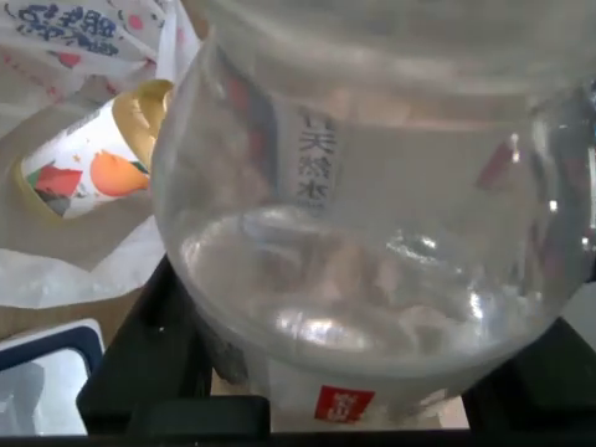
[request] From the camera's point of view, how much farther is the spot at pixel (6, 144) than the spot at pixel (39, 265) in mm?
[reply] 60
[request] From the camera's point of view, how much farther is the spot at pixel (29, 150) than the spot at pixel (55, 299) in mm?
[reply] 73
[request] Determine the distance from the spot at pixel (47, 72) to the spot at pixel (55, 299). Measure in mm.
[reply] 209
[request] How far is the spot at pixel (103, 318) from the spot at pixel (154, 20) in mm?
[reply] 263
